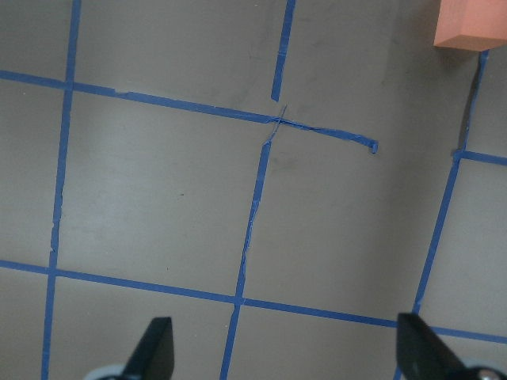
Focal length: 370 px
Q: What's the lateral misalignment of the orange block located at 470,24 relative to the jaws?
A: 207 mm to the right, approximately.
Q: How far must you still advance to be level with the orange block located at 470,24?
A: Approximately 239 mm.
